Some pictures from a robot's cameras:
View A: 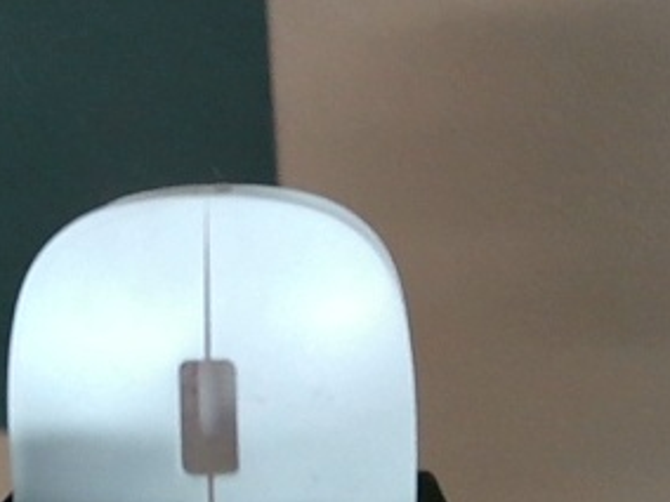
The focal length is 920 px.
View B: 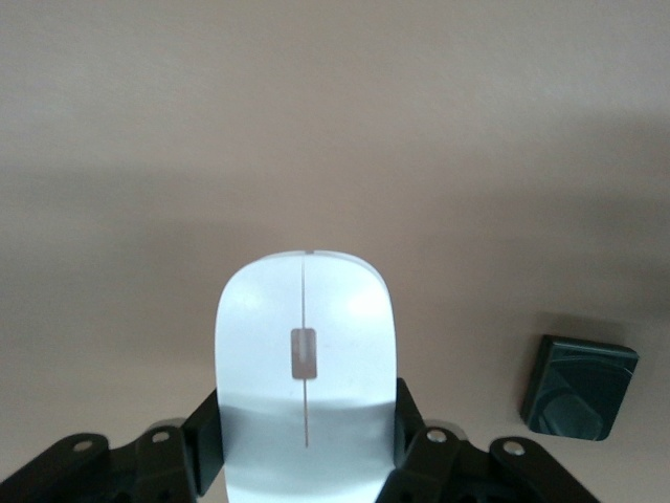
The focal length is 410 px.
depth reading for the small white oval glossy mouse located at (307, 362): 0.123 meters
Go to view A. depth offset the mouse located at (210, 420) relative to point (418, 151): -0.176 meters
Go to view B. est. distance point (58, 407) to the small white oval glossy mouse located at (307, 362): 0.341 meters
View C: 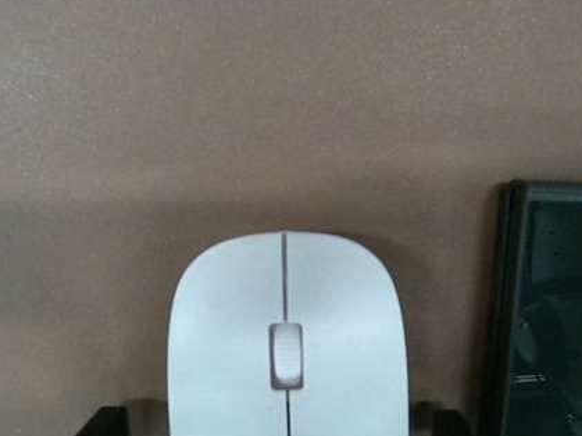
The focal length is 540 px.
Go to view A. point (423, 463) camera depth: 0.353 meters
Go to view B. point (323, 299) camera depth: 0.121 meters
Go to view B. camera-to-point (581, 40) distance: 0.272 meters
